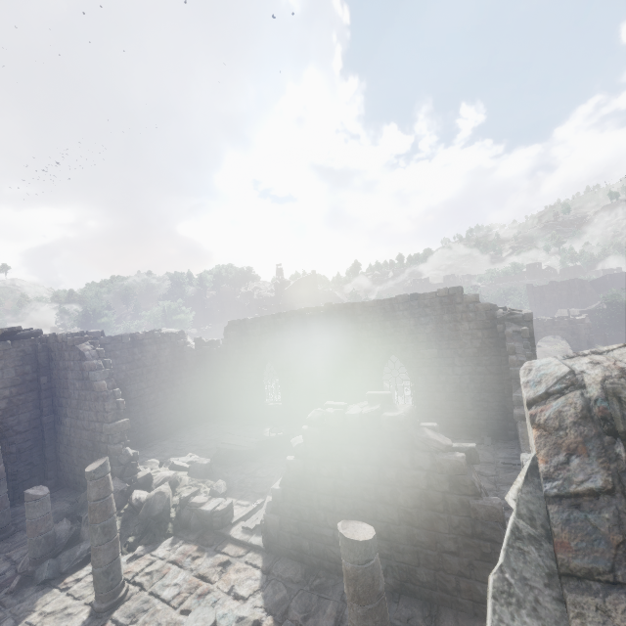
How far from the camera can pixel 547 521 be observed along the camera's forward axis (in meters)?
1.40

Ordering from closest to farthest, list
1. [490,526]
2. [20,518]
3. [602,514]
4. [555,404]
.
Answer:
[602,514] → [555,404] → [490,526] → [20,518]

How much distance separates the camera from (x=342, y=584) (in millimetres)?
7309

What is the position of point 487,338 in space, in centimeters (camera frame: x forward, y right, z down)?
(1432, 799, 119)

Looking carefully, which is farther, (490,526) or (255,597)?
(255,597)

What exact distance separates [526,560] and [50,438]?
19.0 metres

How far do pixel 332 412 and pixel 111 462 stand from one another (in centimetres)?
1038

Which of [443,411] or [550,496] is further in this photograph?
[443,411]

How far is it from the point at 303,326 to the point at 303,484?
11598 mm

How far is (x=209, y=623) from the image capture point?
5.77 meters

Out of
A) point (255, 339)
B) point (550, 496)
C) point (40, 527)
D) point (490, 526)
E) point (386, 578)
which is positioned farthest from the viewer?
point (255, 339)

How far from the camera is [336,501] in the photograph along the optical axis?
7.48 meters

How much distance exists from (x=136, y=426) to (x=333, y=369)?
1197 centimetres

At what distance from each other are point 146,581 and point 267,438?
7546mm

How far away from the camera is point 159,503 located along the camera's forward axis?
33.8 ft

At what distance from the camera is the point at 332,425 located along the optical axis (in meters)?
7.36

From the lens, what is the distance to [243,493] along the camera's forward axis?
1184 cm

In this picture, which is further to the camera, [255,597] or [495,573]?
[255,597]

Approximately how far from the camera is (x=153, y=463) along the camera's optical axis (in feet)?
48.0

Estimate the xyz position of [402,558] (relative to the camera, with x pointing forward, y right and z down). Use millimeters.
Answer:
(6789, 1941, 5336)

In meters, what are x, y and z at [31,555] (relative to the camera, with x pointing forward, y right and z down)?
(9.02, -8.10, 6.97)

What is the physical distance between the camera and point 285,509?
27.0 ft

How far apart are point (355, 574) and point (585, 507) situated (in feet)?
12.6
